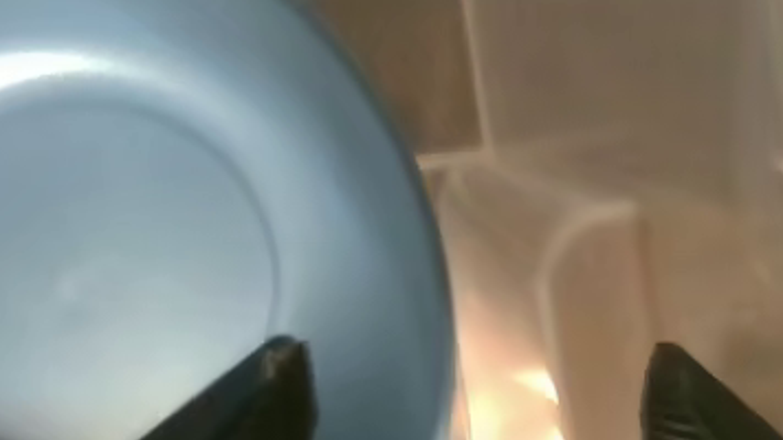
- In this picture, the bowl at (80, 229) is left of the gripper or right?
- Left.
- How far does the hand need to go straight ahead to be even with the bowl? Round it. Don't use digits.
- Eight centimetres.
